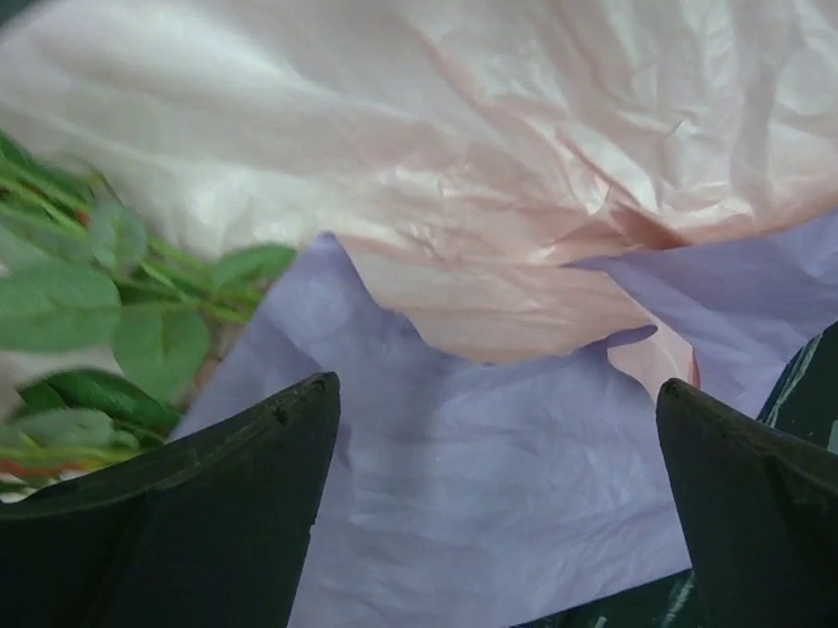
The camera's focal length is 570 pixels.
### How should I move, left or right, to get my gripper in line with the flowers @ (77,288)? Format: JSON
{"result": "left"}

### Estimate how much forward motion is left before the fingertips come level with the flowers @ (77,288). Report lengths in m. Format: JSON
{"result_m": 0.051}

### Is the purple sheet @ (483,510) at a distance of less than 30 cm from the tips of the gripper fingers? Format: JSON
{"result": true}

